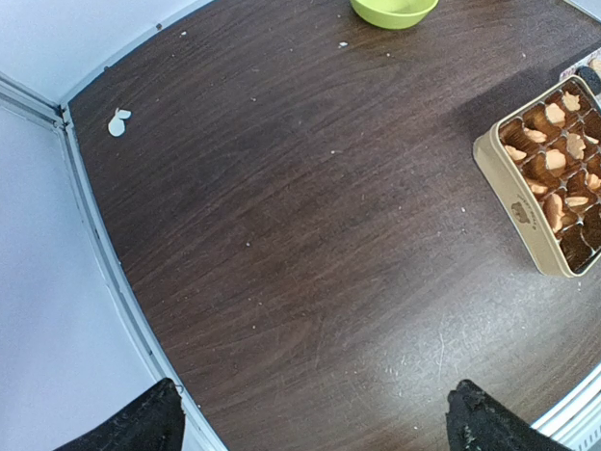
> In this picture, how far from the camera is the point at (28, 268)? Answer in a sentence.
In this image, the depth of the point at (28, 268) is roughly 25.8 cm.
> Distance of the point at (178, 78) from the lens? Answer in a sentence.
From the look of it, the point at (178, 78) is 36.3 cm from the camera.
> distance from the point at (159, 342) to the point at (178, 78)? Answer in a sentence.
The point at (159, 342) and the point at (178, 78) sit about 31.9 cm from each other.
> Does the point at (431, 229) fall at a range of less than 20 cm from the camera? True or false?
False.
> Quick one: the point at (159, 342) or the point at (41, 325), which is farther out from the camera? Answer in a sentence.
Comparing the point at (41, 325) with the point at (159, 342), the object at greater depth is the point at (159, 342).
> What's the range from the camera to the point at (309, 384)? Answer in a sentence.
The point at (309, 384) lies at roughly 31.2 cm from the camera.
